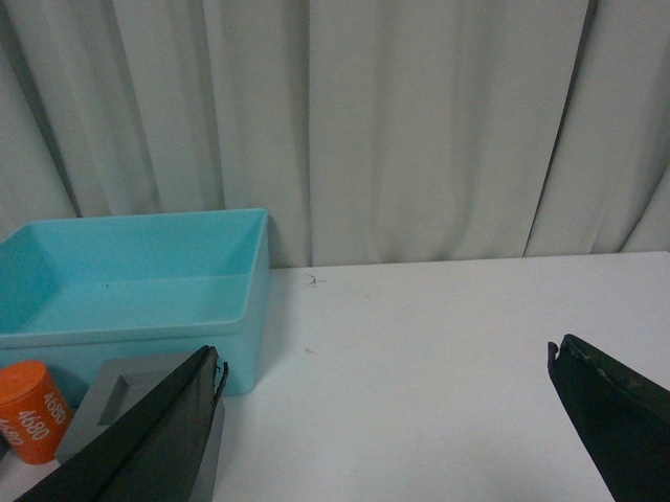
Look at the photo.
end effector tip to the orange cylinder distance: 35.6 cm.
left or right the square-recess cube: Left.
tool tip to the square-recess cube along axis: 16.0 cm.
